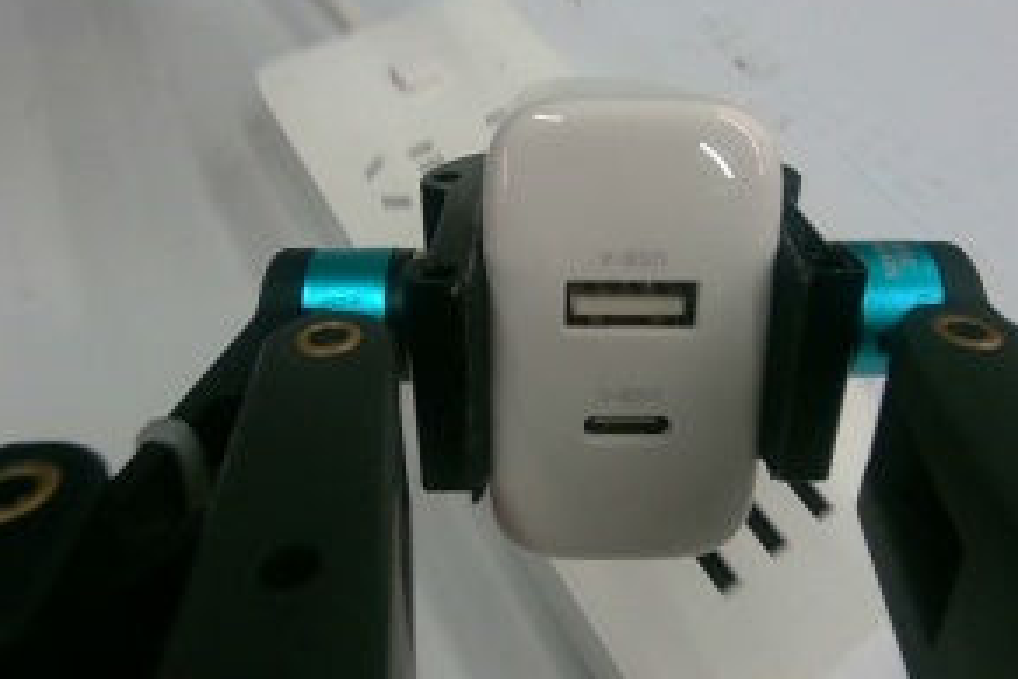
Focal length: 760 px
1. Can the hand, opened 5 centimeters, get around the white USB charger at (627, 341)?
Yep.
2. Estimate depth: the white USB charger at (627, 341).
9.2 centimeters.
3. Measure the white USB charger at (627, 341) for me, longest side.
5.8 centimeters.
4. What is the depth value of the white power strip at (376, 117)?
22.3 centimeters.
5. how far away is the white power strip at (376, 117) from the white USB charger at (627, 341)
15.3 centimeters.
